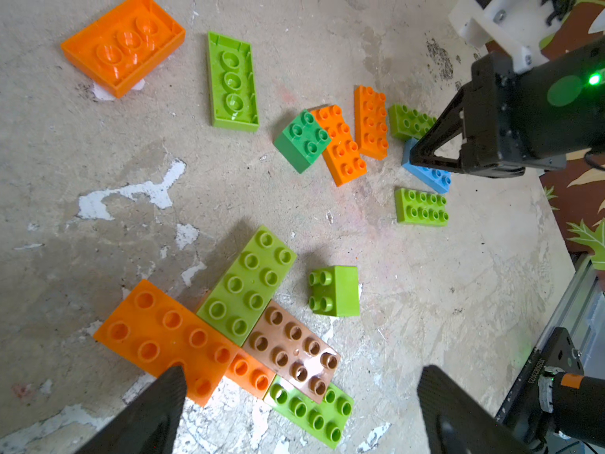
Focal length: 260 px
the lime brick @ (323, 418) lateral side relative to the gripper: right
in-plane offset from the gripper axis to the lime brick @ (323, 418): right: 1.1 centimeters and down: 9.3 centimeters
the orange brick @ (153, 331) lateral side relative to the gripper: left
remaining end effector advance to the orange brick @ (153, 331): 3.5 centimeters
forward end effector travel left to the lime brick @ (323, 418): 4.1 centimeters
